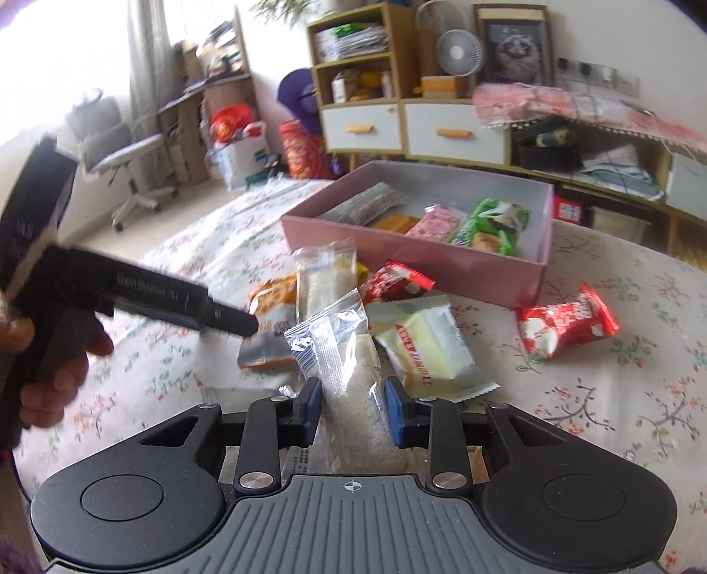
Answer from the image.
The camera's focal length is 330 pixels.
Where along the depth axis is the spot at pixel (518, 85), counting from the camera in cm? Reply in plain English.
From where the picture was taken, the spot at pixel (518, 85) is about 80 centimetres away.
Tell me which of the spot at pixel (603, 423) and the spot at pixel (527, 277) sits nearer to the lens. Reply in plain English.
Comparing how far the spot at pixel (603, 423) and the spot at pixel (527, 277) are from the camera, the nearer is the spot at pixel (603, 423).
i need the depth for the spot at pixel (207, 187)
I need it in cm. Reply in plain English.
In this image, the depth of the spot at pixel (207, 187) is roughly 205 centimetres.
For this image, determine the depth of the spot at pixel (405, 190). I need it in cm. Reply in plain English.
In this image, the depth of the spot at pixel (405, 190) is roughly 44 centimetres.
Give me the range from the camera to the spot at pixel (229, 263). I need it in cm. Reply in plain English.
Judging by eye, the spot at pixel (229, 263) is 36 centimetres from the camera.
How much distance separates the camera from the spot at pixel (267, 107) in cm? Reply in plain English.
The distance between the lens and the spot at pixel (267, 107) is 171 centimetres.
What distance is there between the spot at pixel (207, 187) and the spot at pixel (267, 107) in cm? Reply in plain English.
From the spot at pixel (207, 187) to the spot at pixel (267, 107) it is 71 centimetres.
